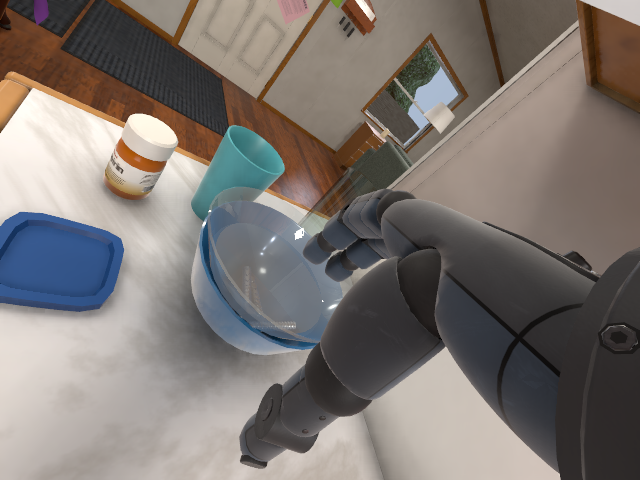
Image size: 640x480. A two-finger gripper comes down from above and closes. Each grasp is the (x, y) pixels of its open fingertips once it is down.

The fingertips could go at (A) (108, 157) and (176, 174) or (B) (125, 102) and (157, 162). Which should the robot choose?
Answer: A

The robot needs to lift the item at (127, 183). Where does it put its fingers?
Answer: [[101, 136], [176, 173]]

